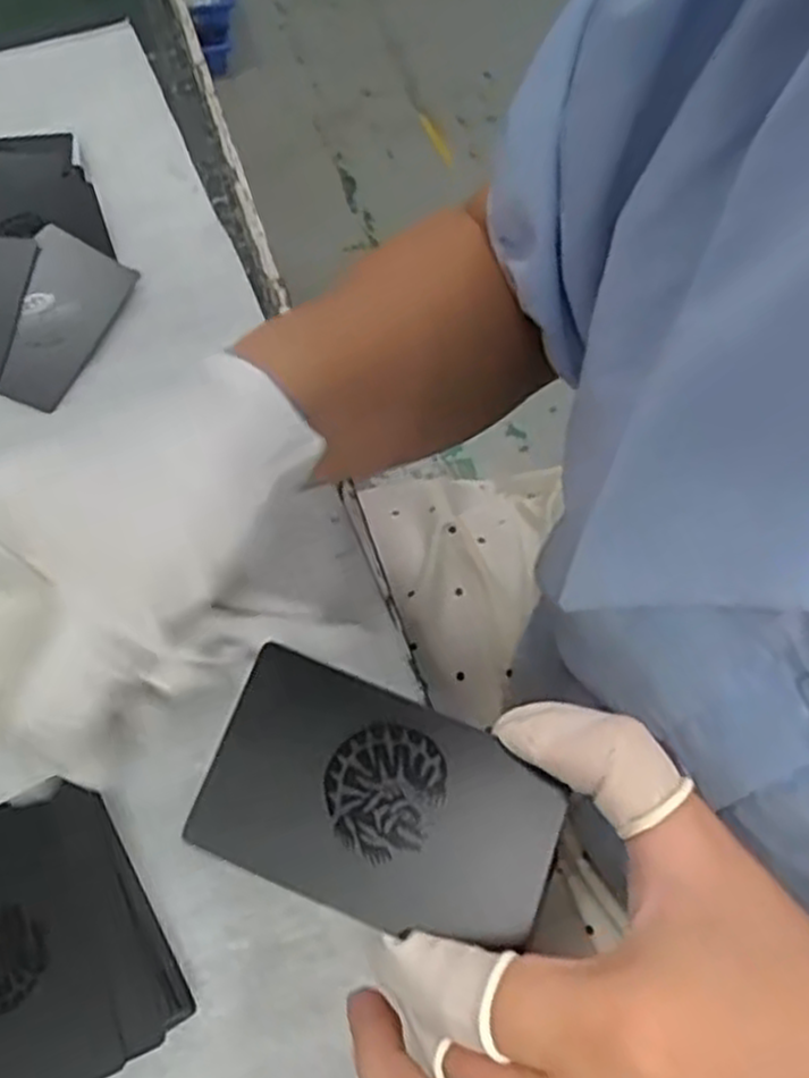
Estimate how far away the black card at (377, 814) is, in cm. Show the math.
Opposite edges: (219, 742), (548, 883)
Real size ≈ 8.8 cm
Size in pixels = sqrt((548 - 219)^2 + (883 - 742)^2) = 358 px
Focal length ≈ 880 px
Depth = focal length * real size / size in pixels = 880 * 8.8 / 358 = 21.6 cm
